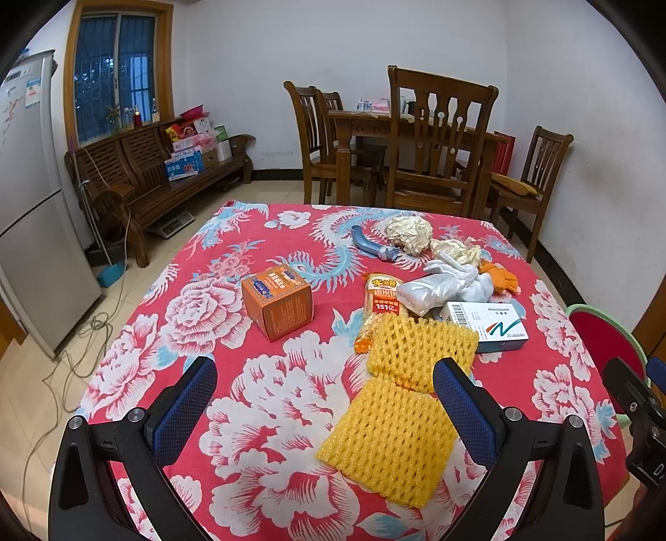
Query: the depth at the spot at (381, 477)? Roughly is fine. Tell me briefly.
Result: The scene depth at the spot at (381, 477) is 121mm.
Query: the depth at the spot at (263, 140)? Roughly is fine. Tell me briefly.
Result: The scene depth at the spot at (263, 140) is 2287mm.
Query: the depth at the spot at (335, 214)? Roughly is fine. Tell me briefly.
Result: The scene depth at the spot at (335, 214) is 450mm.
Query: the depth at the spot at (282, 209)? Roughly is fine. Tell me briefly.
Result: The scene depth at the spot at (282, 209) is 470mm.
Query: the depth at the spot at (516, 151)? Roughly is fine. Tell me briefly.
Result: The scene depth at the spot at (516, 151) is 1455mm.
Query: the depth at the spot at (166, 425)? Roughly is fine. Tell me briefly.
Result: The scene depth at the spot at (166, 425) is 60mm.
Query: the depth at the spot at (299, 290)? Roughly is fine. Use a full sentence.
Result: The photo places the spot at (299, 290) at a depth of 216mm.
